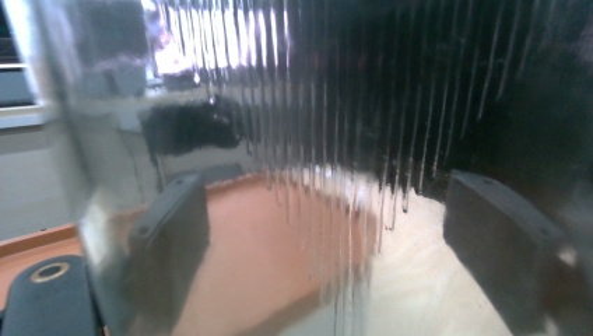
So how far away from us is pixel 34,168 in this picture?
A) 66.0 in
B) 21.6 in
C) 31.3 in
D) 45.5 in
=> D
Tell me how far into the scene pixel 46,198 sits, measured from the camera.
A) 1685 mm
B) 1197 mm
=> B
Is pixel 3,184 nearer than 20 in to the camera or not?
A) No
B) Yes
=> A
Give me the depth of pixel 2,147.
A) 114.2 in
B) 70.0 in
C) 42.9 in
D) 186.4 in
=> C
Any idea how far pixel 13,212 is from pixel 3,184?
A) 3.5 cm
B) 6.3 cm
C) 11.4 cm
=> C
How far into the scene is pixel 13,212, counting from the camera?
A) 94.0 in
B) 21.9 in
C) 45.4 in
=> C
